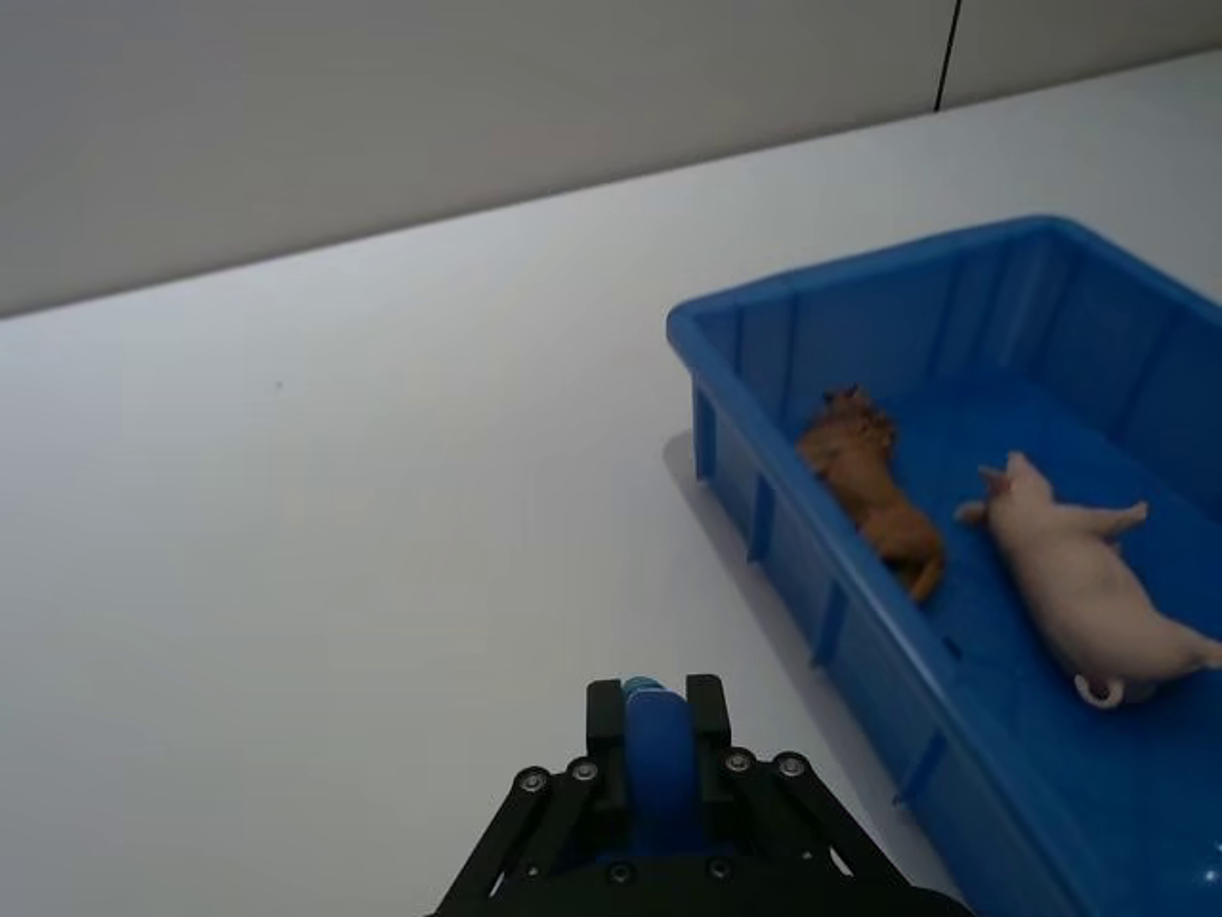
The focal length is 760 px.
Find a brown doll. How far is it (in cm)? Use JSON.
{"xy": [869, 493], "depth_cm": 25.2}
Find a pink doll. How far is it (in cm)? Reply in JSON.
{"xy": [1079, 583], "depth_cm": 22.5}
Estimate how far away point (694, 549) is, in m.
0.280
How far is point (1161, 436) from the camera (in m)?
0.276
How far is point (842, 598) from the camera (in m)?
0.204
